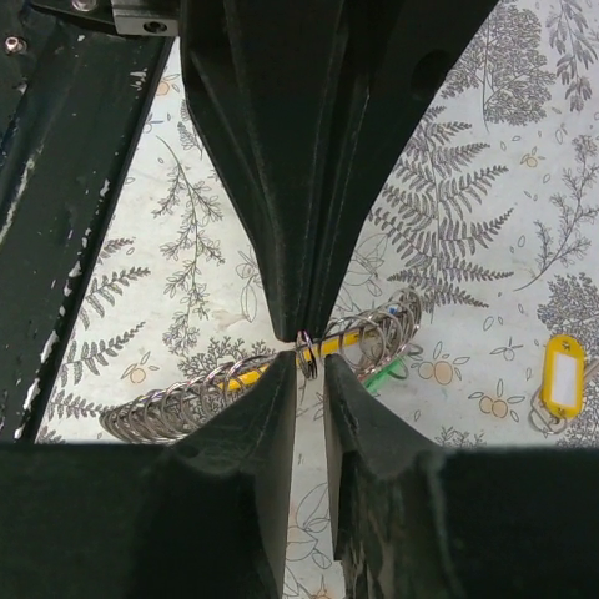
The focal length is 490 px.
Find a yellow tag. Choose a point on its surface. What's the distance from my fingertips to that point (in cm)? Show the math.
Where the fingertips would meet: pixel (309, 366), depth ≈ 14.9 cm
Yellow tag: pixel (563, 371), depth ≈ 27.2 cm
Forward = object depth - fingertip depth = 27.2 - 14.9 = 12.3 cm
Right of the fingertips ≈ 14.2 cm
Down from the fingertips ≈ 1.9 cm
Distance = √(forward² + right² + down²) = √(12.3² + 14.2² + 1.9²) = 18.9 cm
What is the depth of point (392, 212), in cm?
29.1
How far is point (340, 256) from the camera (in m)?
0.12
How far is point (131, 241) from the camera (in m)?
0.26
